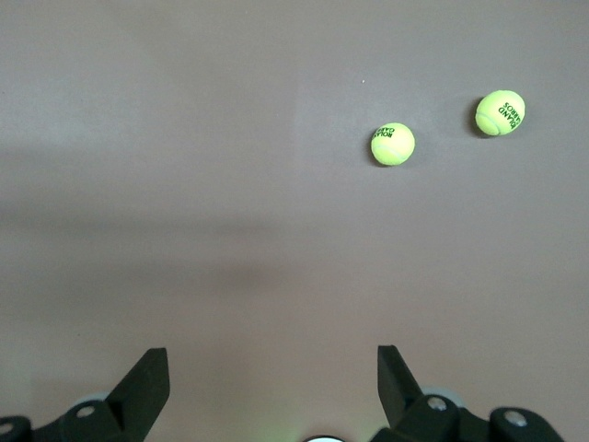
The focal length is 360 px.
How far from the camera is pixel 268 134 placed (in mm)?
619

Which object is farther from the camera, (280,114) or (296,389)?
(296,389)

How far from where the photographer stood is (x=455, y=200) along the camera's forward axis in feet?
2.02

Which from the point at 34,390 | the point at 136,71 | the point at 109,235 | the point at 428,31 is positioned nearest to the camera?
the point at 428,31

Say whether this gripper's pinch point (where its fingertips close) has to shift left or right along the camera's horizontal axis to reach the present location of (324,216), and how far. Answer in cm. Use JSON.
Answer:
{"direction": "right", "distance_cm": 6.0}

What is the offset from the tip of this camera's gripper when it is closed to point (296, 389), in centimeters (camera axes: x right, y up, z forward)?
(1.1, -26.2, 52.2)

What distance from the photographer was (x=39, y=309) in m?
0.69

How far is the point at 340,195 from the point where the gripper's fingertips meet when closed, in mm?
483

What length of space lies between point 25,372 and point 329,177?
724 millimetres

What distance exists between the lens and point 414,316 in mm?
650

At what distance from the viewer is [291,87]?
23.81 inches

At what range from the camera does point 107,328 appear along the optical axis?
0.69 meters

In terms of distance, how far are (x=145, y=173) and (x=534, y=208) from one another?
0.69 meters

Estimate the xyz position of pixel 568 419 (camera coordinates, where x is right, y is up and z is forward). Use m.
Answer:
(0.507, -0.368, 0.661)

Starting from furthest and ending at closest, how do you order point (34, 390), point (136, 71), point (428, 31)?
point (34, 390), point (136, 71), point (428, 31)

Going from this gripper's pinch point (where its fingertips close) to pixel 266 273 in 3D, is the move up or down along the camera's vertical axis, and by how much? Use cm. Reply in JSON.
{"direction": "down", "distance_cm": 3.3}

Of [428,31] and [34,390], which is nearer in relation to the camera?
[428,31]

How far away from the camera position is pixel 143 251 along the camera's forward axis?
66.3cm

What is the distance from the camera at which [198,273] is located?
2.174ft

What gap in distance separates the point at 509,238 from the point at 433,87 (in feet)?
0.96

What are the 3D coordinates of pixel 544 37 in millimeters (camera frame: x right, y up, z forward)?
(399, 298, 568)

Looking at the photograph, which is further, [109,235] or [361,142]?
[109,235]

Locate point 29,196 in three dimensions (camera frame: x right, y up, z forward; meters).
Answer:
(-0.500, 0.048, 0.661)

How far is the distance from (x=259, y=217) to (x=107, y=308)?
34.8 centimetres

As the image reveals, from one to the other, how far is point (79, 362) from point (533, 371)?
87.3 cm

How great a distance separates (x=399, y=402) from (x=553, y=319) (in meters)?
0.68

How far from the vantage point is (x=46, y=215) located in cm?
66.4
